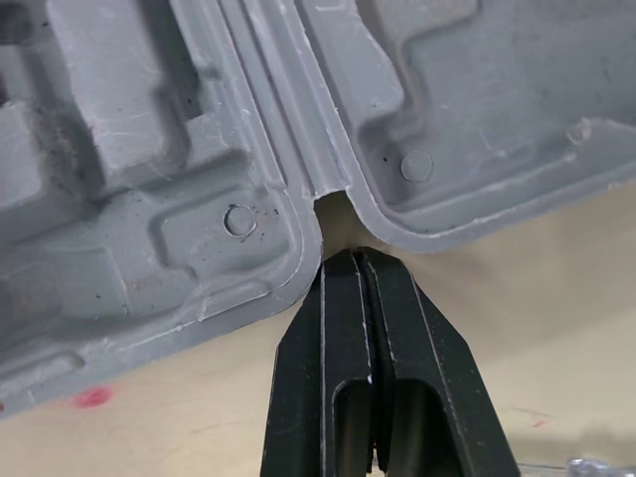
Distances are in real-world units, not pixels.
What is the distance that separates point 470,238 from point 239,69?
0.06m

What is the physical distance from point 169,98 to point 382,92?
0.149 feet

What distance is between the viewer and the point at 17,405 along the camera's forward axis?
0.08 meters

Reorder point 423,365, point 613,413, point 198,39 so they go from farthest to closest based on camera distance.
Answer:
point 613,413 → point 198,39 → point 423,365

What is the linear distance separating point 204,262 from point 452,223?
0.189 feet

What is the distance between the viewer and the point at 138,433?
4.47 inches

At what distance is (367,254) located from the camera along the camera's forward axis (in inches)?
3.37

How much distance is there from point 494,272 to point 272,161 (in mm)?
65

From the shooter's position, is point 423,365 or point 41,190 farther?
point 41,190

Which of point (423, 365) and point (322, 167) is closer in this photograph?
point (423, 365)

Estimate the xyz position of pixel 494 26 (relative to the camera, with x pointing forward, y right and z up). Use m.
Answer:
(0.089, 0.040, 0.049)

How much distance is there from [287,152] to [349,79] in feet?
0.07

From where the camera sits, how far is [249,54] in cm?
8.0

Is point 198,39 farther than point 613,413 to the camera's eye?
No

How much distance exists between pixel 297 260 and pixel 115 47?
2.30 inches

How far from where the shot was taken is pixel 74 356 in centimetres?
8.3

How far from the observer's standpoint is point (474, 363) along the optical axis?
61 mm

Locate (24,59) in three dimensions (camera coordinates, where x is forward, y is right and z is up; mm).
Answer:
(90, -69, 42)

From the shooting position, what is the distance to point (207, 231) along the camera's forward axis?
9.4 centimetres

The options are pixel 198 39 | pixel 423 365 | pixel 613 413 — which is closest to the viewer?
pixel 423 365

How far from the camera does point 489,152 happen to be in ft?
0.29

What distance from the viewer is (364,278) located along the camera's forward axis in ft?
0.27

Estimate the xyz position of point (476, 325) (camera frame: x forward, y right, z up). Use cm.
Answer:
(10.6, 4.2, -2.3)
